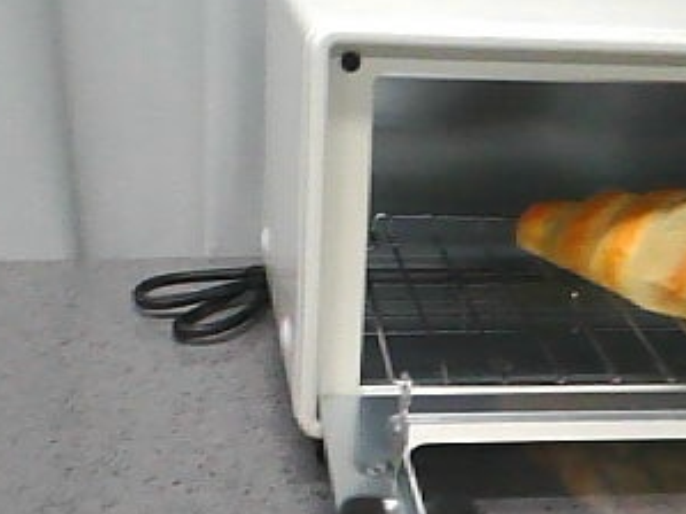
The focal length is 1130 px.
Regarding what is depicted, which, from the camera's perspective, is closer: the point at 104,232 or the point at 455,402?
the point at 455,402

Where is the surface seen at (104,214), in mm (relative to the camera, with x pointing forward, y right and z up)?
(731, -151, 27)

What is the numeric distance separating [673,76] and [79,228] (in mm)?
413

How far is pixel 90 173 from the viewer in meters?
0.720

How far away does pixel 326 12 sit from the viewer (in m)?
0.452

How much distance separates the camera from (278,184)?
1.819ft

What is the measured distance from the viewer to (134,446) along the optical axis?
524 mm

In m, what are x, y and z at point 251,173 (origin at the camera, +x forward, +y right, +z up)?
(0.721, -0.058, 0.053)

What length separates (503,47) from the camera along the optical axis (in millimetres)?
434

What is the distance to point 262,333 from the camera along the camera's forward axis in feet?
2.098

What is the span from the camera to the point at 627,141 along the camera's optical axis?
0.691 m

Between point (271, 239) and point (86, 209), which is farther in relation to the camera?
point (86, 209)

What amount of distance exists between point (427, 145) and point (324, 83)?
258 mm

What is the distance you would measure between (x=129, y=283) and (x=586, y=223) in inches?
11.91

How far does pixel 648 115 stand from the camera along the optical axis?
2.250 ft

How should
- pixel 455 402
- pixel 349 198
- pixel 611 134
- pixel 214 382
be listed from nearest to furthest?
pixel 349 198 < pixel 455 402 < pixel 214 382 < pixel 611 134

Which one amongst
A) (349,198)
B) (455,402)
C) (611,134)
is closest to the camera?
(349,198)

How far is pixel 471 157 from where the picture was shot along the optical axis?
2.263 ft

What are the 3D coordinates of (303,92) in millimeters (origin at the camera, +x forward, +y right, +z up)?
(441, -15, 64)

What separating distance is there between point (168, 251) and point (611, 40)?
38.3cm

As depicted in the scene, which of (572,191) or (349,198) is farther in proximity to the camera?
(572,191)

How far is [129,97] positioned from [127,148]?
32 mm

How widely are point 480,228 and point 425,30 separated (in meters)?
0.262
